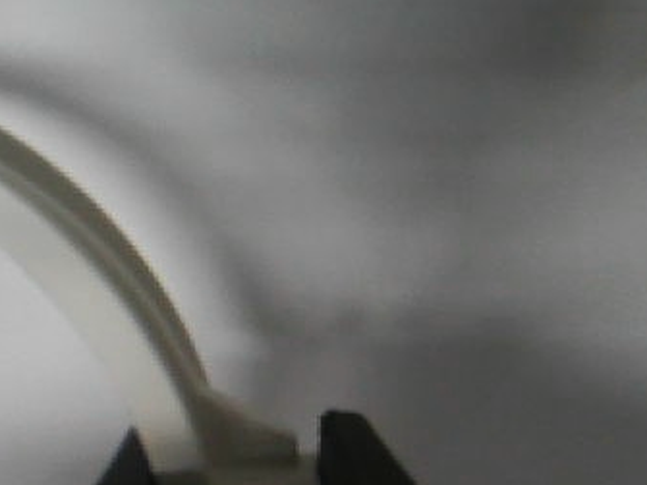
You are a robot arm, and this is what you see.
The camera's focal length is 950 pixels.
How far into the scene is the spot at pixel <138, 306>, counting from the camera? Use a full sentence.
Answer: Measured from the camera, the spot at pixel <138, 306> is 0.099 m away.
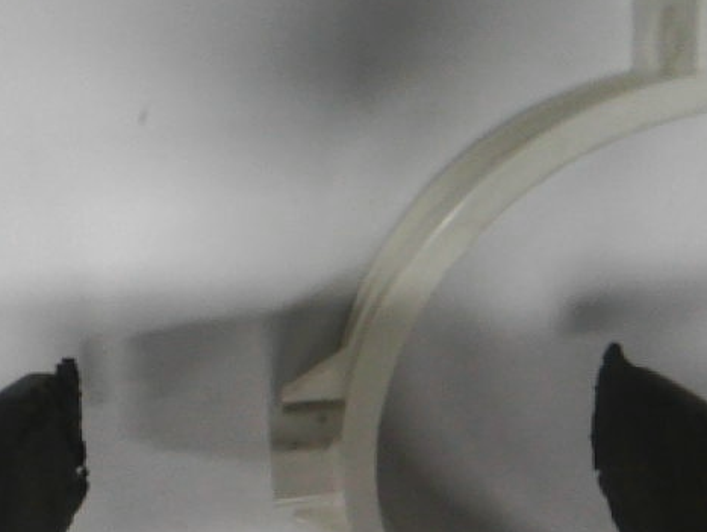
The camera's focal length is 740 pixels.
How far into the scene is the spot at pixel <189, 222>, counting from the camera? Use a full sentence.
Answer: Measured from the camera, the spot at pixel <189, 222> is 0.128 m away.
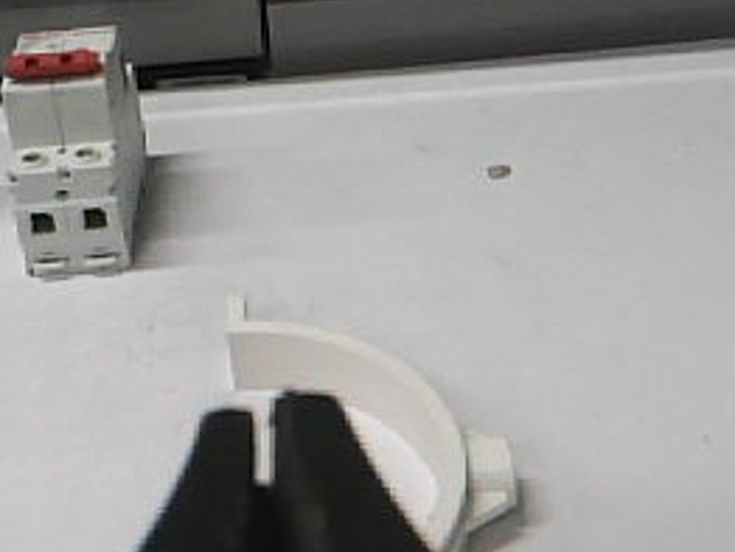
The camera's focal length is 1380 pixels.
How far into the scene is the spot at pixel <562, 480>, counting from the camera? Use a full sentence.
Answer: Measured from the camera, the spot at pixel <562, 480> is 0.373 m away.
